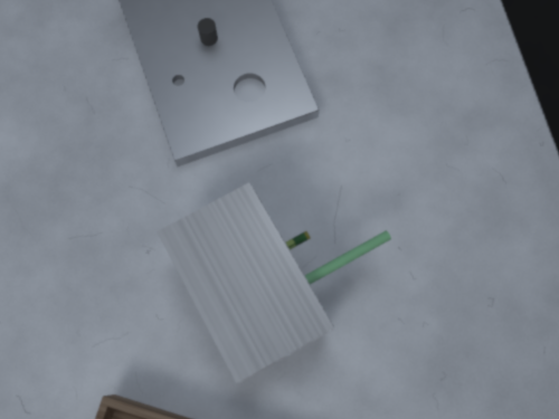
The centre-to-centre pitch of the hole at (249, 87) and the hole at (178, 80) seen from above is 1.8 inches.
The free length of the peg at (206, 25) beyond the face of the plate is 0.5 inches.
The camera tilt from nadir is 17°.
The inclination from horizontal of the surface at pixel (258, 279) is 0°.
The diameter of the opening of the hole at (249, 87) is 0.8 inches.
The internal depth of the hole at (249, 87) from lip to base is 0.2 inches.
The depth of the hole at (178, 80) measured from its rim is 0.2 inches.
